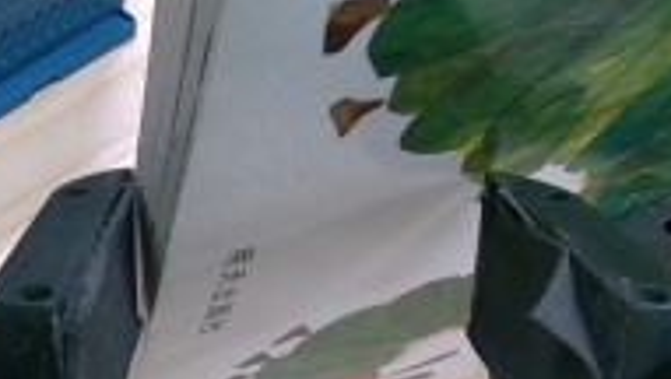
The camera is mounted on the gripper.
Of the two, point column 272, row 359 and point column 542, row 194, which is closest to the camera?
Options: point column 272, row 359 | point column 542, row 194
point column 542, row 194
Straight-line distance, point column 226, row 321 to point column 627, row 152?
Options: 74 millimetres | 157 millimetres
74 millimetres
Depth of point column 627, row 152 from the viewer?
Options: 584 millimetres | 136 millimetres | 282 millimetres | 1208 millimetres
136 millimetres
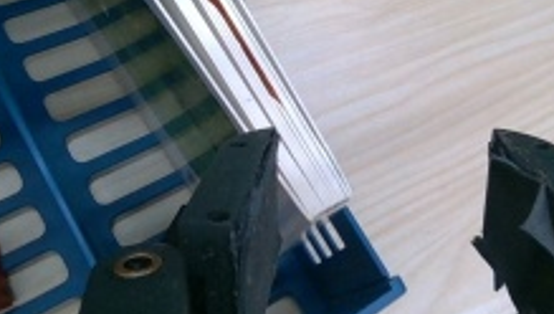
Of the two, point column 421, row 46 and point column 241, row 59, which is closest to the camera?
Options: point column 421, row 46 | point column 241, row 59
point column 241, row 59
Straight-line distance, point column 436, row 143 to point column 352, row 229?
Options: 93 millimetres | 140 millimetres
140 millimetres
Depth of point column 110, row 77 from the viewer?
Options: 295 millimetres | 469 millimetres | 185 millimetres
295 millimetres
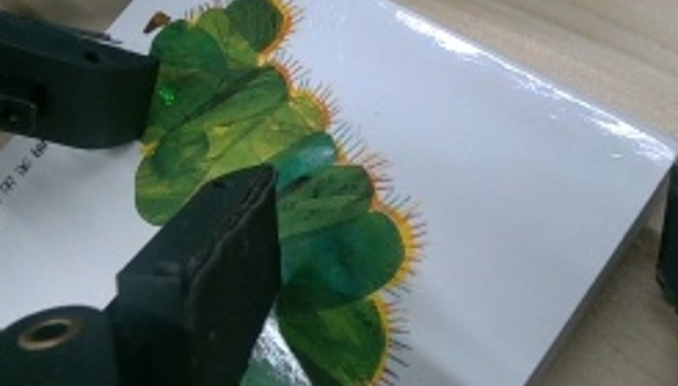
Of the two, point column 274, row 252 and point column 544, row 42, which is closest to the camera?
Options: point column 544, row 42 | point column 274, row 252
point column 274, row 252
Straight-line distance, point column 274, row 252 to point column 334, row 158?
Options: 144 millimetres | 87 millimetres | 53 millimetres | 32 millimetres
32 millimetres
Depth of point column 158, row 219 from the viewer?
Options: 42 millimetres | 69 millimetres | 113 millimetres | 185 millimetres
113 millimetres
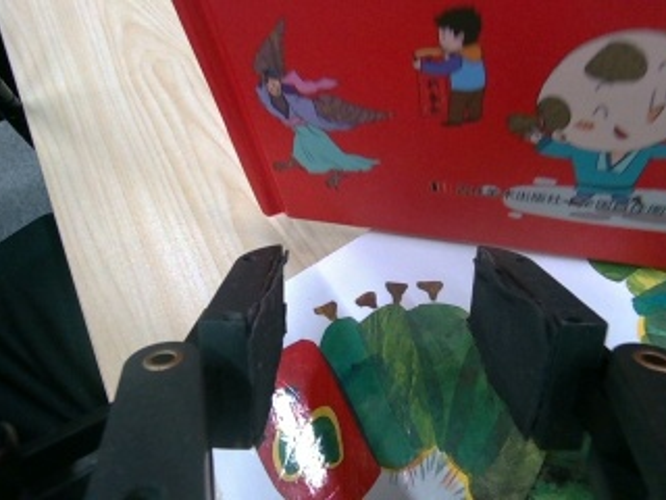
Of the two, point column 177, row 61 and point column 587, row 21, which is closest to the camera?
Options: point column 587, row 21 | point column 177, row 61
point column 587, row 21
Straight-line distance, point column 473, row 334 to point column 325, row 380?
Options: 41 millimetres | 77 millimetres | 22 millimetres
41 millimetres
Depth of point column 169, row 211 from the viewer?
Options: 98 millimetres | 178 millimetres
178 millimetres
